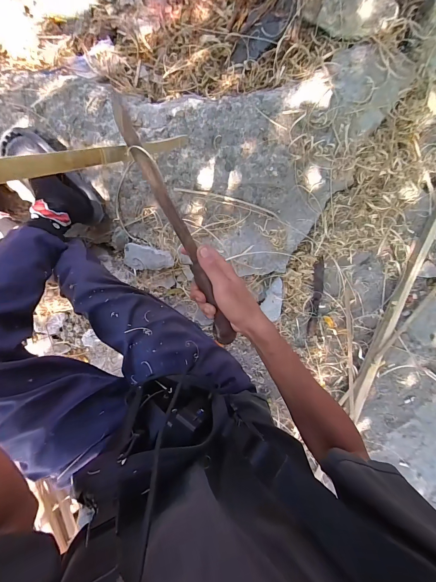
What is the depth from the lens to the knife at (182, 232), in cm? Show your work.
Opposite edges: (112, 91), (230, 343)
Physical size parallel to the image plane: about 41.5 cm
Size in pixels = sqrt((230 - 112)^2 + (343 - 91)^2) = 278 px
Focal length: about 280 px
Depth = focal length * physical size / size in pixels = 280 * 41.5 / 278 = 41.8 cm
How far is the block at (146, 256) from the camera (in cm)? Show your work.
Opposite edges: (123, 253), (174, 264)
Physical size parallel to the image plane: about 14.6 cm
Size in pixels = sqrt((174 - 123)^2 + (264 - 253)^2) = 52 px
Depth = focal length * physical size / size in pixels = 280 * 14.6 / 52 = 78.6 cm
